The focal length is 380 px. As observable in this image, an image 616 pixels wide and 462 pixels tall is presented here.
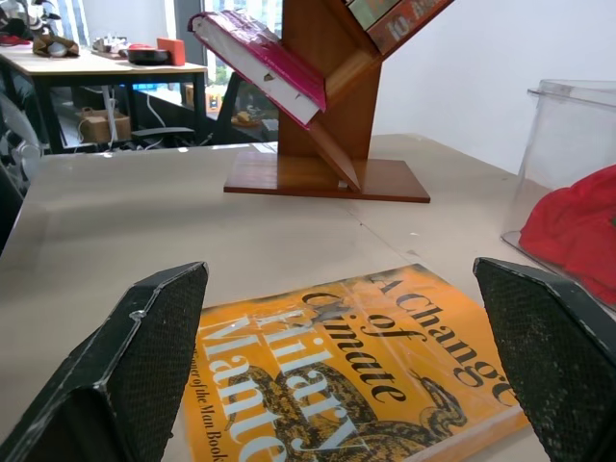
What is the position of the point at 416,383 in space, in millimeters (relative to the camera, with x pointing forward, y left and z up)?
(234, -71, -94)

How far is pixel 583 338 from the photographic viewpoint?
0.063 meters

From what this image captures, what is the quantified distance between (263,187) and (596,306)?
49.4cm

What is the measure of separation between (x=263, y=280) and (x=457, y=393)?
0.195 metres

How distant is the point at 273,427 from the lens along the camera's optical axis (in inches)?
8.07

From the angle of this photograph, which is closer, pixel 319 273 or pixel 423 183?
pixel 319 273

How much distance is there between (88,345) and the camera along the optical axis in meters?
0.065

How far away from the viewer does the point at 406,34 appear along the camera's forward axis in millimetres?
427

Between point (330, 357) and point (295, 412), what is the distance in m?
0.048

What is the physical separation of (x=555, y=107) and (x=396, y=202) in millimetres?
219

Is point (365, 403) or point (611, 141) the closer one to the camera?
point (365, 403)

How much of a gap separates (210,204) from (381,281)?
0.271m

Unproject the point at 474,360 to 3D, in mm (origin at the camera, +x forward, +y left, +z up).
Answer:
(252, -115, -86)

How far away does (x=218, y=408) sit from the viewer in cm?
21.4

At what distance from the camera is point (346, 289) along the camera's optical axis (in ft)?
1.046

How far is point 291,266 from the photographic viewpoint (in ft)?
1.265

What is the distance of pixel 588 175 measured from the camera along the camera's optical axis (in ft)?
1.159

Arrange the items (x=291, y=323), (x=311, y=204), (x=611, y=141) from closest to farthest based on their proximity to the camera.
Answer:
1. (x=291, y=323)
2. (x=611, y=141)
3. (x=311, y=204)

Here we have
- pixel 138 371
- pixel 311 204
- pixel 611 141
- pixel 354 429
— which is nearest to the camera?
pixel 138 371

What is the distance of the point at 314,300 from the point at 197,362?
0.102 m

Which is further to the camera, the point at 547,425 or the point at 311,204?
the point at 311,204

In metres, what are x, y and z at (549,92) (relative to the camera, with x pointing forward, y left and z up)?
(0.380, -0.251, 0.143)

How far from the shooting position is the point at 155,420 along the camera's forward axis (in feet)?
0.231
